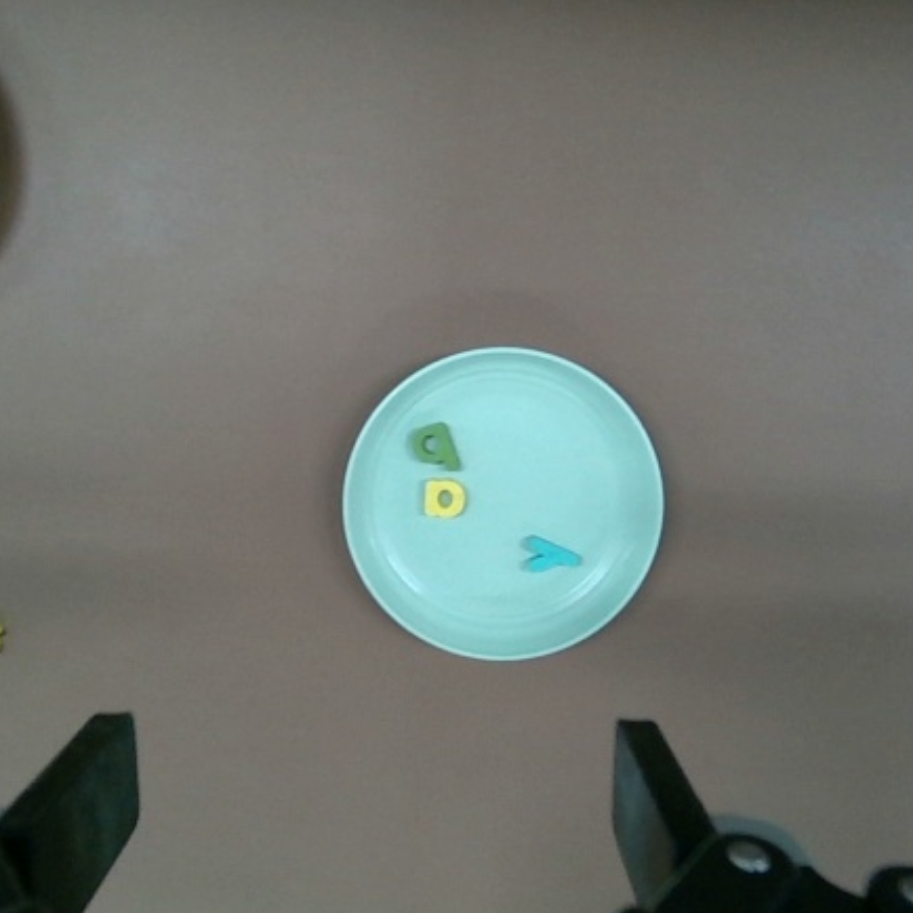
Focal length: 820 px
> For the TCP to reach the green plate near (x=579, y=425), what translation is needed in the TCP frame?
Right by 104mm, then up by 28mm, then forward by 354mm.
